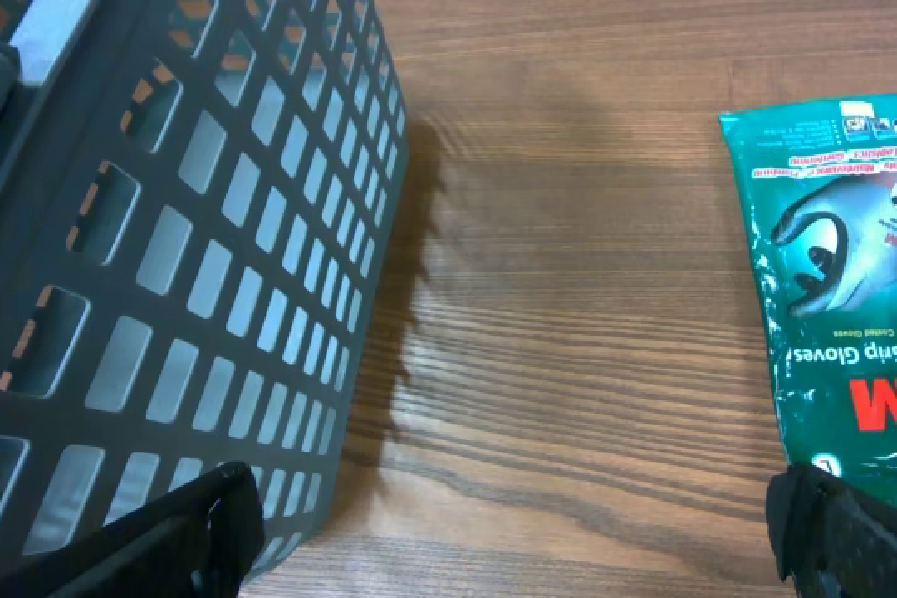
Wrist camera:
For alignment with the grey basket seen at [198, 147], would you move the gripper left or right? Left.
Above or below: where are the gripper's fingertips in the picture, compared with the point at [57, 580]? Above.
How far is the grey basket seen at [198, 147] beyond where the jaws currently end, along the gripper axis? 4.4in.
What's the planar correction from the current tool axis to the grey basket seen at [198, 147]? 4.2in left, then 1.6in up.
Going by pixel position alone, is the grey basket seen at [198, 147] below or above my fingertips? Above.
